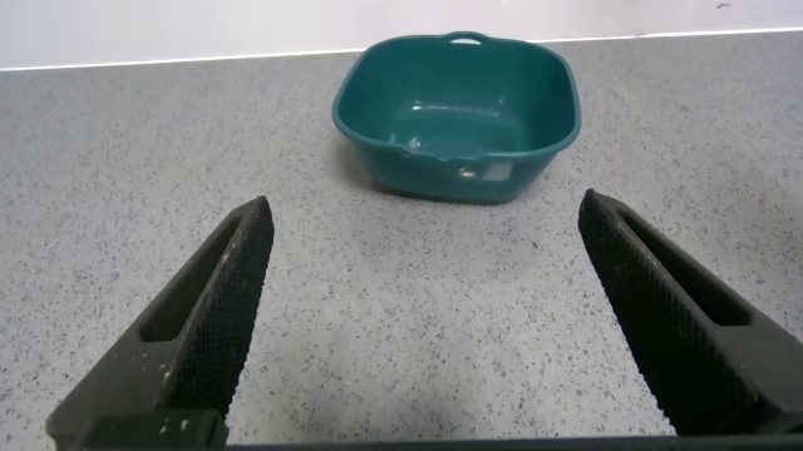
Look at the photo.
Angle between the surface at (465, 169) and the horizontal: 75°
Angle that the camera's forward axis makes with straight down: 43°
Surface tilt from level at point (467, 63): 82°
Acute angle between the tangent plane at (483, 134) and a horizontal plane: 6°
